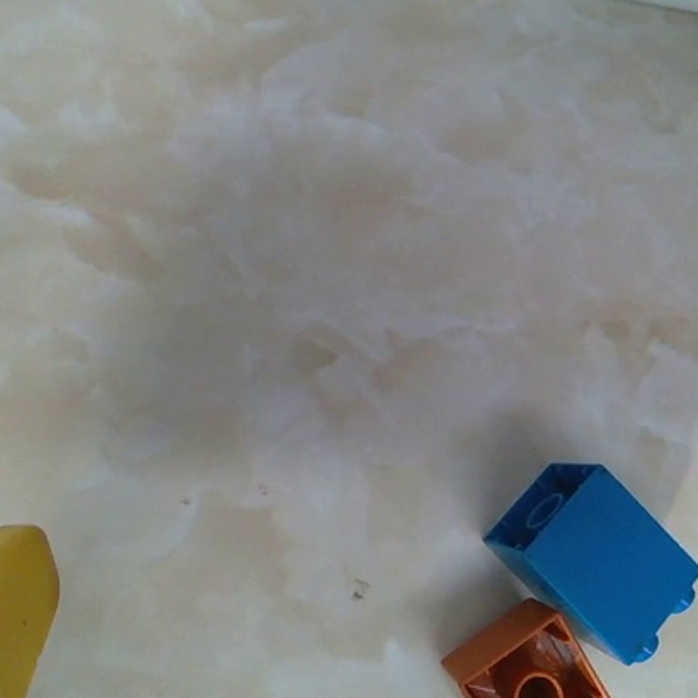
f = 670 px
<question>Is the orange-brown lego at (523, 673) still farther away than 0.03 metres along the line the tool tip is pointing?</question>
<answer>yep</answer>
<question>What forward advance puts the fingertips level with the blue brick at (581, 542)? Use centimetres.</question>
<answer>Roughly 6 centimetres ahead of the tips.</answer>
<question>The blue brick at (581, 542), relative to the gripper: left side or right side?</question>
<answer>My answer: right.</answer>
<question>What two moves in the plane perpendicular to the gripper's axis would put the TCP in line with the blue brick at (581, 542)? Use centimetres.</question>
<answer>Aligning the claw with the blue brick at (581, 542) in the gripper frame takes 5 centimetres to the right and 5 centimetres down.</answer>
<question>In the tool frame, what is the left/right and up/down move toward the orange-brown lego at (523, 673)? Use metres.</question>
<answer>You'd move 0.03 metres to the right and 0.08 metres down.</answer>
